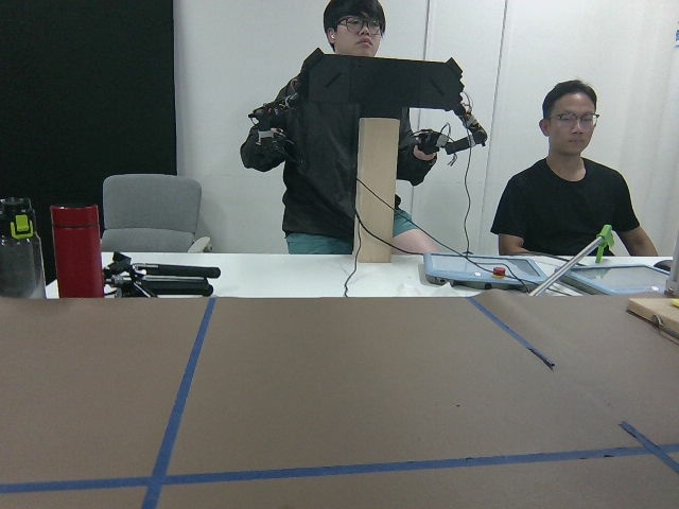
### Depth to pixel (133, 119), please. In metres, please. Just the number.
2.267

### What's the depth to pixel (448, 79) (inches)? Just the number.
51.3

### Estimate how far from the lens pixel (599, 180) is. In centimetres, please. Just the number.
187.1

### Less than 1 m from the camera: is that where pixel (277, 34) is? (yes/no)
no

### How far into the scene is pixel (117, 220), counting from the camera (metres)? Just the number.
2.256

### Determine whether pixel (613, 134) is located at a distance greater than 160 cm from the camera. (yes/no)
yes

